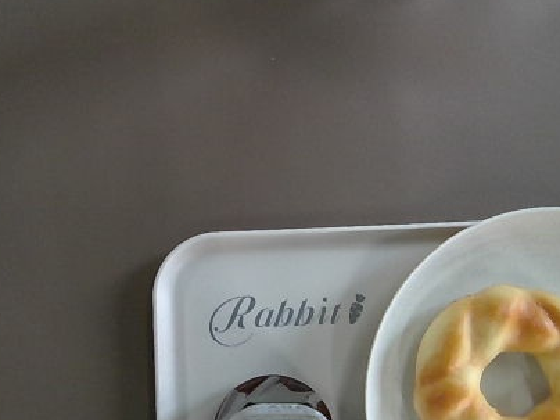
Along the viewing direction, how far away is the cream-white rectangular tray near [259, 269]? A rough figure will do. Roughly 0.36 m from the viewpoint.
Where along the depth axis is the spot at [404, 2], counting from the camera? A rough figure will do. About 0.39 m.
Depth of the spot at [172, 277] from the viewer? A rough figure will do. Roughly 0.35 m.
